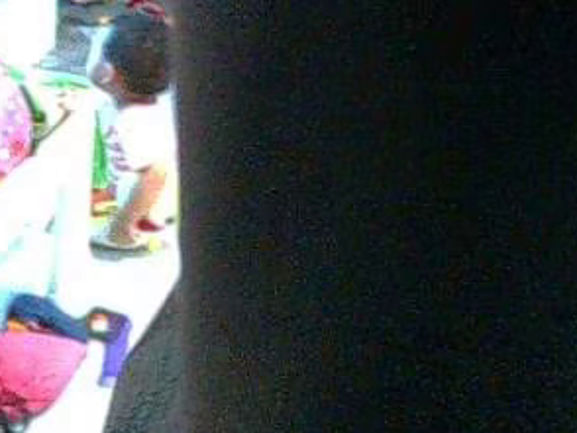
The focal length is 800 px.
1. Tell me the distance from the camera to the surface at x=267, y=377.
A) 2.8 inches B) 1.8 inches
A
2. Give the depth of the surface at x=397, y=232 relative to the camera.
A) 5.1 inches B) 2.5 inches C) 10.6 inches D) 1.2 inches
B
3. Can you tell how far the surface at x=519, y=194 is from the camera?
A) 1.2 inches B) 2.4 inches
B
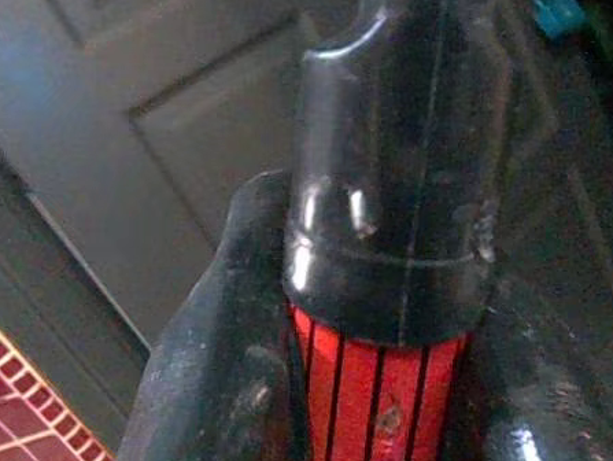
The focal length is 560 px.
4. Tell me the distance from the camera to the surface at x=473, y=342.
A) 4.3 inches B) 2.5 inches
B
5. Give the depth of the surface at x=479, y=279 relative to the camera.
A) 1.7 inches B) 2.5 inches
B
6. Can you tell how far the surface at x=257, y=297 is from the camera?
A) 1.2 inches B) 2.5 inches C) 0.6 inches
B
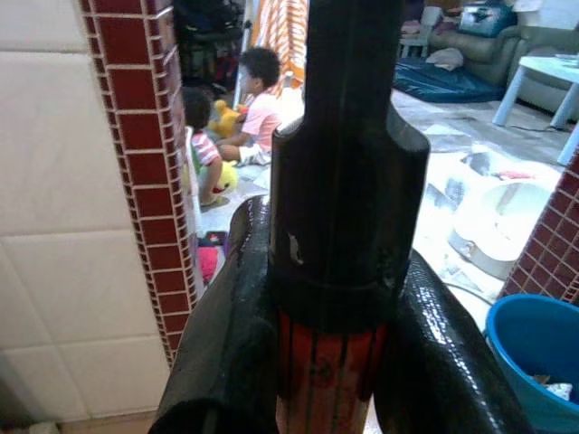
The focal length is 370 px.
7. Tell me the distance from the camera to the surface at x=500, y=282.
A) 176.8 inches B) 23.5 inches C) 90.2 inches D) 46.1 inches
D
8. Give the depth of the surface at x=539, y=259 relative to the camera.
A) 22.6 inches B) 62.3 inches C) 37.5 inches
C
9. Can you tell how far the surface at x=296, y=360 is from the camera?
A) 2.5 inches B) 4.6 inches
A
